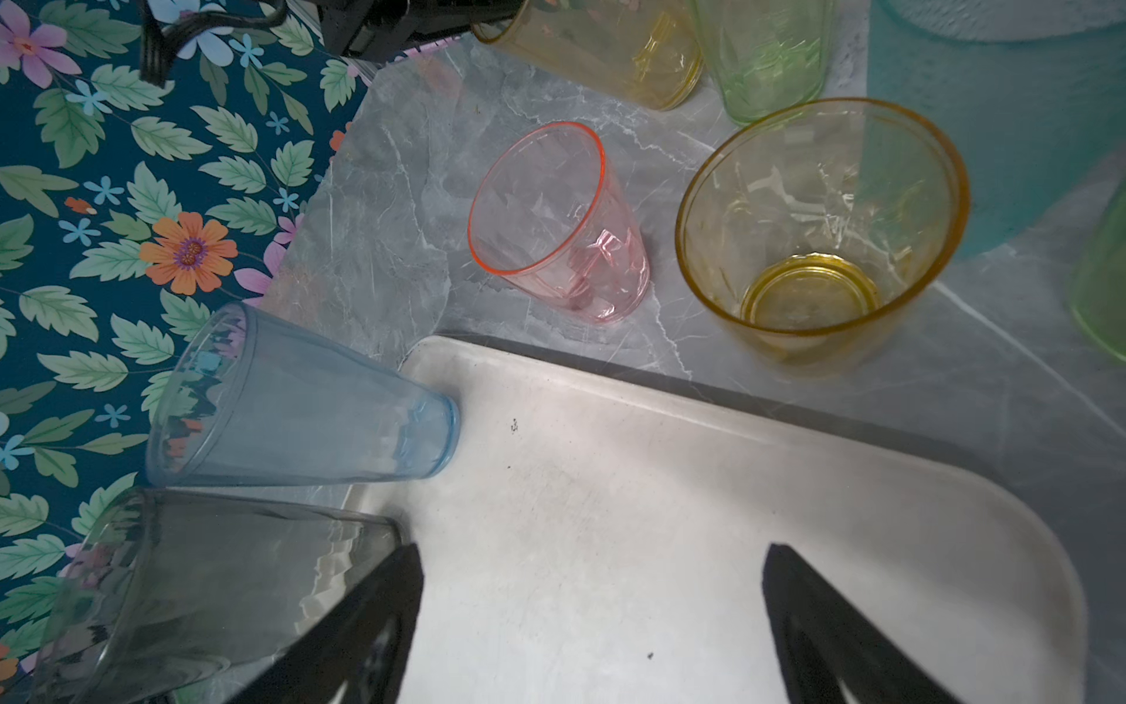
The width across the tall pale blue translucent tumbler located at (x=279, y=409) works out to 0.079 m.
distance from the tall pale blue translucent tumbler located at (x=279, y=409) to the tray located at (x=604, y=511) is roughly 0.169 m
